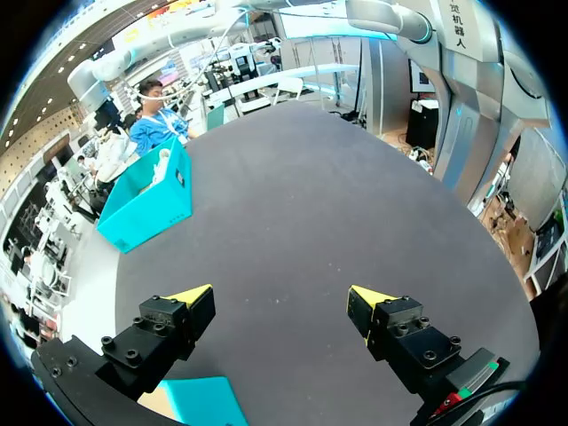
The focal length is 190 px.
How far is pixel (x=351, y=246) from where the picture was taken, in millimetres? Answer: 332 mm.
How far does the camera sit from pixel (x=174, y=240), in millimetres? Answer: 437 mm.
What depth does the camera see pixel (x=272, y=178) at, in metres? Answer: 0.506 m.
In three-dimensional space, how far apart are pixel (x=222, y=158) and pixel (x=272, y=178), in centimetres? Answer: 27.0 cm.
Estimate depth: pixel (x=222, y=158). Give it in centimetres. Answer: 65.2 cm.
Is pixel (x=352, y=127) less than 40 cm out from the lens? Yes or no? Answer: No.
